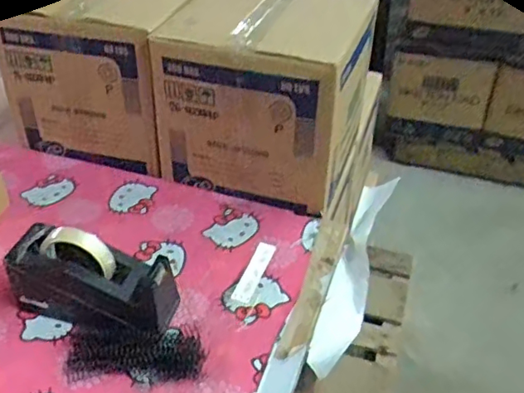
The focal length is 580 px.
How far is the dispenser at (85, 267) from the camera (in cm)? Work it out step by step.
Edges: (3, 258), (178, 307)
Actual span ≈ 22.6 cm
Span in the image = √((178 − 3)² + (307 − 258)²) = 182 px
Distance = focal length × actual span / span in the image = 580 × 22.6 / 182 = 72.0 cm
